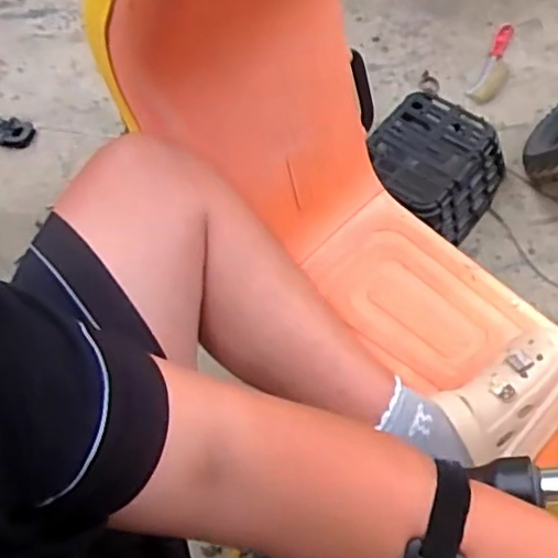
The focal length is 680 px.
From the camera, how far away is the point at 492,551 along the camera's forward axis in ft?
1.236

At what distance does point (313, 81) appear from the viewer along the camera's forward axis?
765 millimetres

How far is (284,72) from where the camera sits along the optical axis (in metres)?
0.719

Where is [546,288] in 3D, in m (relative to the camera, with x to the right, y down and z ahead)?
(0.490, 0.018, 1.225)

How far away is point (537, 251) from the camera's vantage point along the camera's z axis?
1.260m

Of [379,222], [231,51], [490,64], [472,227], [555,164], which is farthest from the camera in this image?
[490,64]

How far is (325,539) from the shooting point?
38.3 cm

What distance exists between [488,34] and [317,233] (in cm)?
85.3

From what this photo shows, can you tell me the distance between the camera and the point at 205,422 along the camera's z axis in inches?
14.89

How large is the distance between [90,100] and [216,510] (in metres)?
1.185

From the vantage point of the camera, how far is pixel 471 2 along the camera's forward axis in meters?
1.567

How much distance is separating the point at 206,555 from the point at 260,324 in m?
0.515

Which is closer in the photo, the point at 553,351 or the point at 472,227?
the point at 553,351

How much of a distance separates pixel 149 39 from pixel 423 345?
0.500 m

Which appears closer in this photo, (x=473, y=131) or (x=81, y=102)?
(x=473, y=131)

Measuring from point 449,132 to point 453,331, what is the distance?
50.7cm

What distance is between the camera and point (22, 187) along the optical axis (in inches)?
51.75

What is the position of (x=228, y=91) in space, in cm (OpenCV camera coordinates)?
(-5.2, -19.3, 70.5)

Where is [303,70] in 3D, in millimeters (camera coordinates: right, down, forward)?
(26, -225, 737)

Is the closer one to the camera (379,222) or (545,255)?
(379,222)

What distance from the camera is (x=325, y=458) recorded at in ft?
1.255

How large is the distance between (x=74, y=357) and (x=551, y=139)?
47.20 inches

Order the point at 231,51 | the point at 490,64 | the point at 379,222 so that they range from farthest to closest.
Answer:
the point at 490,64
the point at 379,222
the point at 231,51
